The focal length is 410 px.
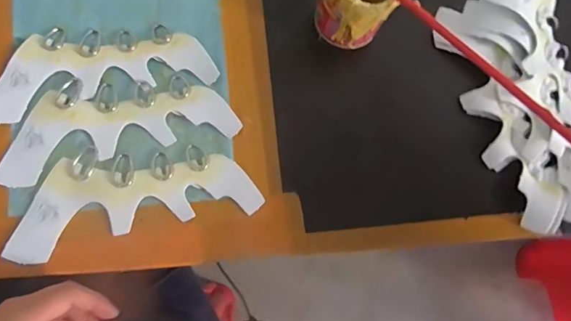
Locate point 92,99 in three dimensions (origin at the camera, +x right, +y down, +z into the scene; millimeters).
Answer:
(-183, -58, 374)

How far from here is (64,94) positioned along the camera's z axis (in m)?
0.369

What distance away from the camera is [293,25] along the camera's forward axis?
1.428 feet

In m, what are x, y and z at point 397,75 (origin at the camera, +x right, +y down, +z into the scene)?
(0.111, -0.086, 0.435)

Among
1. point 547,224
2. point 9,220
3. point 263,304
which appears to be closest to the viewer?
point 9,220

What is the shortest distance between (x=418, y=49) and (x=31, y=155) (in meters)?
0.390

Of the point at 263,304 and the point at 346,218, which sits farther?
the point at 263,304

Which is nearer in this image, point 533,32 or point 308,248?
point 308,248

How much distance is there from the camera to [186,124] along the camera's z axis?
0.381 meters

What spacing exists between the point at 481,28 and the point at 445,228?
19.8 cm

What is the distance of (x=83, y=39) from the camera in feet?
1.275

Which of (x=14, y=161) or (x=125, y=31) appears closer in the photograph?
(x=14, y=161)

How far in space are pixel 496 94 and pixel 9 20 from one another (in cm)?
47.8

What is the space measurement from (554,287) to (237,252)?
1.028 m

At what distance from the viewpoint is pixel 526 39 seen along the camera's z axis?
0.420 metres

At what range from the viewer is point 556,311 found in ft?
3.547

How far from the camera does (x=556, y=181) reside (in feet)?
1.316

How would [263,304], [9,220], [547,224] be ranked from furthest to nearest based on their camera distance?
1. [263,304]
2. [547,224]
3. [9,220]

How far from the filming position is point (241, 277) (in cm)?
97.1

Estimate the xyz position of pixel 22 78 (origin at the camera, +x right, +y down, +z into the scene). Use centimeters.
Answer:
(-24.9, -7.8, 36.8)

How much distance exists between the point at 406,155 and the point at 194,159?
0.680ft

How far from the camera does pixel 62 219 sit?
0.346 meters

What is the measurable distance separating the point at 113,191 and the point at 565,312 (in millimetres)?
1131
